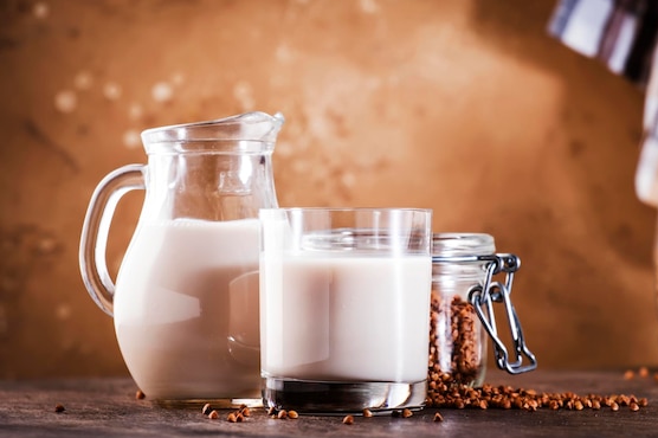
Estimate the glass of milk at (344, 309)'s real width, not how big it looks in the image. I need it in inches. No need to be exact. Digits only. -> 3
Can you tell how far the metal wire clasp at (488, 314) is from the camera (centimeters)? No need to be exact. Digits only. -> 83
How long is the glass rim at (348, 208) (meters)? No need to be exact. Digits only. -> 0.08
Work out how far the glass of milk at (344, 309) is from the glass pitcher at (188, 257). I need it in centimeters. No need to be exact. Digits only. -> 9
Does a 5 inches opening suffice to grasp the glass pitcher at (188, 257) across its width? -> Yes
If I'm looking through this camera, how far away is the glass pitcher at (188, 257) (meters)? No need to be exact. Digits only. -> 0.77
